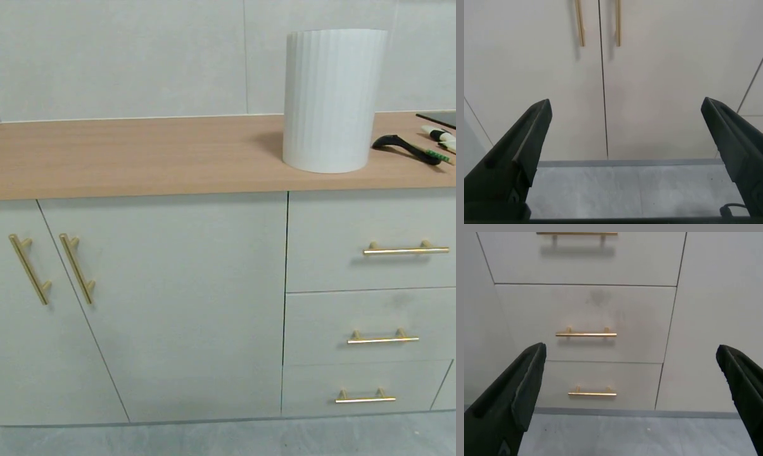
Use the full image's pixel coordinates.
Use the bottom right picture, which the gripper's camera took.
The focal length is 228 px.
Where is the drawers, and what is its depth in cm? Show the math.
Location: (586, 314)
Endpoints: (508, 322), (668, 325)
Size in the image = √((668 − 508)² + (325 − 322)²) = 160 px
Real size ≈ 38.8 cm
Distance = focal length × real size ÷ size in the image = 228 × 38.8 ÷ 160 = 55.3 cm
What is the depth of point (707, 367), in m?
0.631
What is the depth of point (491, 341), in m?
0.596
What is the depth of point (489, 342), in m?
0.600
